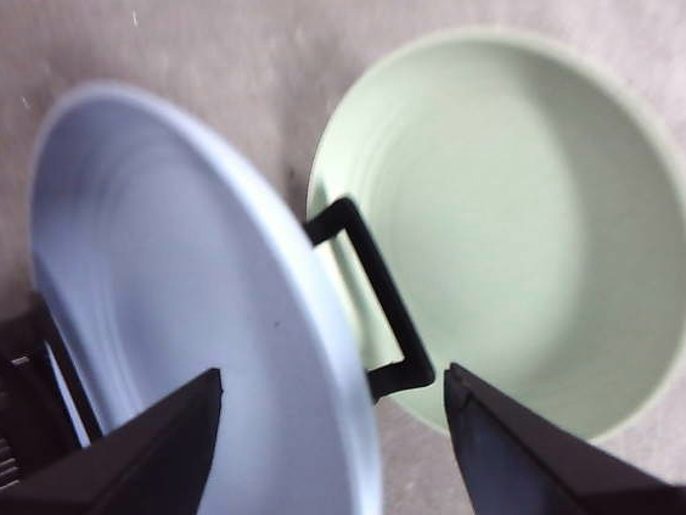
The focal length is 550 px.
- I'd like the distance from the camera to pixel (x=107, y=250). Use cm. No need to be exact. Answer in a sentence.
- Pixel (x=107, y=250) sits about 23 cm away.
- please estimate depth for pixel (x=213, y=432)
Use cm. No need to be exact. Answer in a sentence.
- It's about 10 cm away.
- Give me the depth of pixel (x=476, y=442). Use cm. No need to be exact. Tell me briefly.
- Close to 9 cm.
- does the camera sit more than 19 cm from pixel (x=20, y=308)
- yes
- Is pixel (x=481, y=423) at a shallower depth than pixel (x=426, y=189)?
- yes
